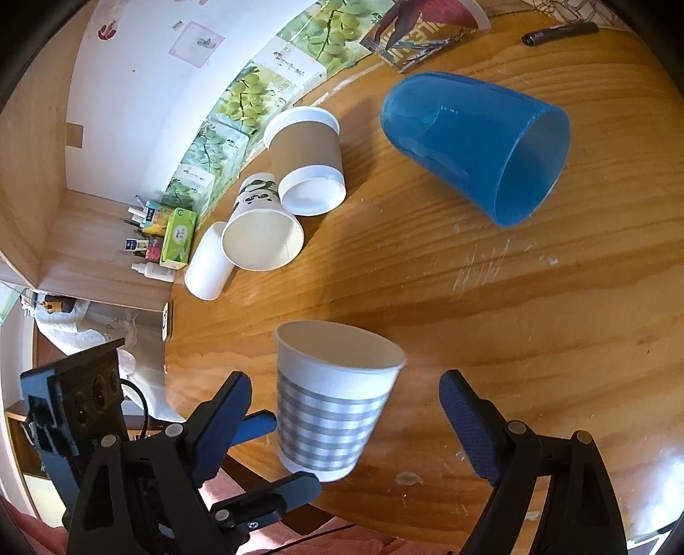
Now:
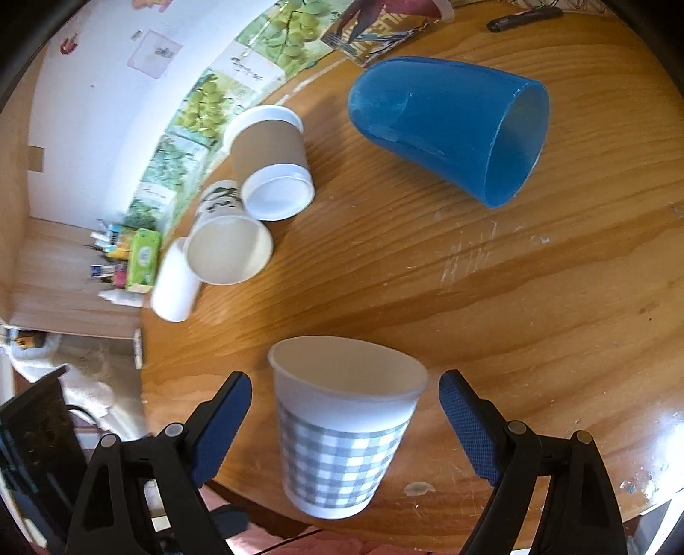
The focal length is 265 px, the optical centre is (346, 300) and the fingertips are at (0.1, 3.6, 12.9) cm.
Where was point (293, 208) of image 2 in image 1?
[325, 206]
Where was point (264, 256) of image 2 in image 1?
[296, 248]
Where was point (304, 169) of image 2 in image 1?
[338, 171]
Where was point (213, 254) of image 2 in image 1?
[247, 242]
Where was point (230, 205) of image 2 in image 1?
[267, 199]
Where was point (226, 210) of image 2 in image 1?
[263, 203]
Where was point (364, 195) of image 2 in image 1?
[392, 200]
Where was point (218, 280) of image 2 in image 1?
[250, 266]
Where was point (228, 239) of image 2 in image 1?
[262, 230]
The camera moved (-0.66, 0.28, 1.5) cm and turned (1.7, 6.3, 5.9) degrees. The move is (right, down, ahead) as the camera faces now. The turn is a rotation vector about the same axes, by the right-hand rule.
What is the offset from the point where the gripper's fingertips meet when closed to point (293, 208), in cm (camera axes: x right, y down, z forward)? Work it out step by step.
Match in image 1: (325, 206)
Lens distortion: small
With the camera's turn undone = (325, 206) rotated by (-1.7, -6.3, -5.9) degrees = (286, 217)
Shift in y = 217 − 208 = 9 px, too small to triangulate
Depth by eye ≈ 19.6 cm
Right of the camera ≈ -4.2 cm
Down from the camera ≈ -7.2 cm
Offset = (right, down, depth) − fingertips = (-4.2, -7.2, 19.6) − (0.1, 3.6, 12.9) = (-4.3, -10.8, 6.7) cm
Between the fingers? no
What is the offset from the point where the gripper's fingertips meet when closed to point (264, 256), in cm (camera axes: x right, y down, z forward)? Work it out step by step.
Match in image 1: (296, 248)
Lens distortion: small
With the camera's turn undone = (296, 248) rotated by (-1.7, -6.3, -5.9) degrees = (261, 262)
Shift in y = 262 − 256 = 6 px, too small to triangulate
Depth by eye ≈ 21.2 cm
Right of the camera ≈ -6.8 cm
Down from the camera ≈ -3.7 cm
Offset = (right, down, depth) − fingertips = (-6.8, -3.7, 21.2) − (0.1, 3.6, 12.9) = (-6.9, -7.3, 8.3) cm
Between the fingers? no
